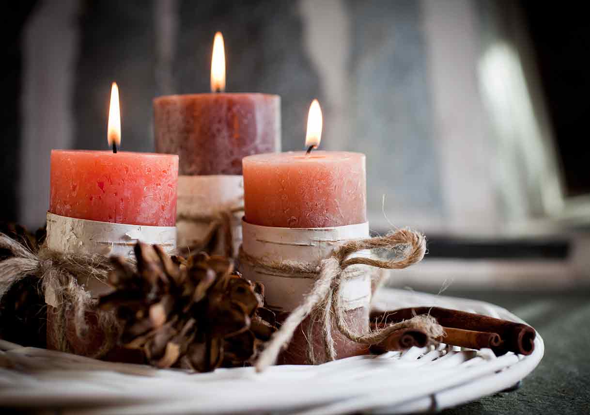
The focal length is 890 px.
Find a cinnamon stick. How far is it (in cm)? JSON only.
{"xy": [470, 322], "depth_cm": 51.4}
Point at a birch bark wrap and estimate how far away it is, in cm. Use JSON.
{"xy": [308, 255], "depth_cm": 47.8}
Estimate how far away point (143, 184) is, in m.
0.481
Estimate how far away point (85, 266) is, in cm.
46.7
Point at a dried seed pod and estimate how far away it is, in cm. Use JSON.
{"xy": [187, 310], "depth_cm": 43.5}
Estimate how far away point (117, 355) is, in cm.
46.7
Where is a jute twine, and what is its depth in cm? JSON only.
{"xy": [332, 296], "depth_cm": 47.3}
